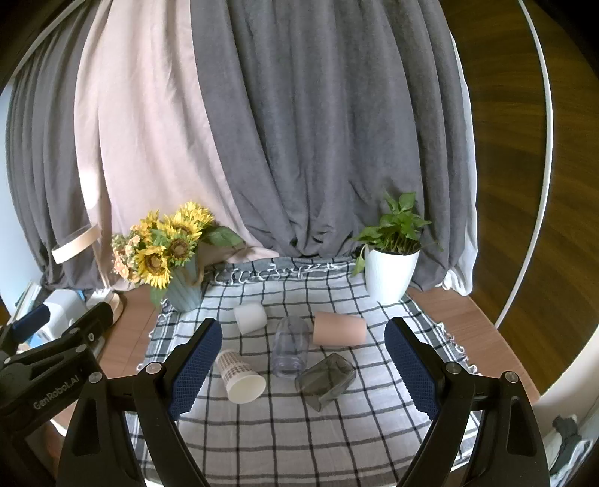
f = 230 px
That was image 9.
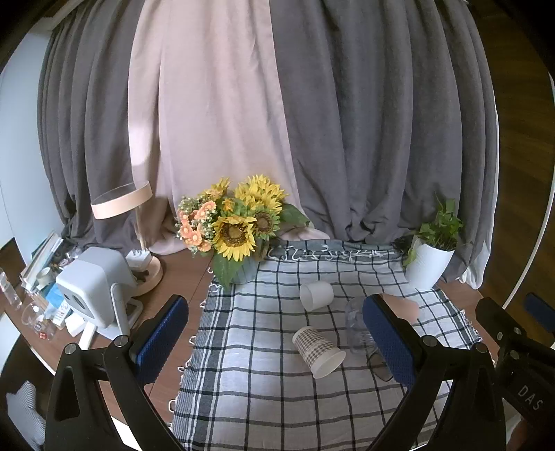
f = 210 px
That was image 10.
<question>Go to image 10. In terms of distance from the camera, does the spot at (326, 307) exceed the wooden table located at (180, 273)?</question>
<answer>no</answer>
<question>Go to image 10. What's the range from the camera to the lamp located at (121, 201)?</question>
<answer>38.2cm</answer>
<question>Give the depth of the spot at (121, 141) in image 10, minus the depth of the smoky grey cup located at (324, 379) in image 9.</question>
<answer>14.0cm</answer>
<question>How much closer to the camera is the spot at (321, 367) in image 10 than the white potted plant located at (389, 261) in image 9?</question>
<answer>18.8cm</answer>
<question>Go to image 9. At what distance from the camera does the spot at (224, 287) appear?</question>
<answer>66.0cm</answer>
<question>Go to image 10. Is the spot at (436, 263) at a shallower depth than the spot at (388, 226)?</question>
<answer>yes</answer>
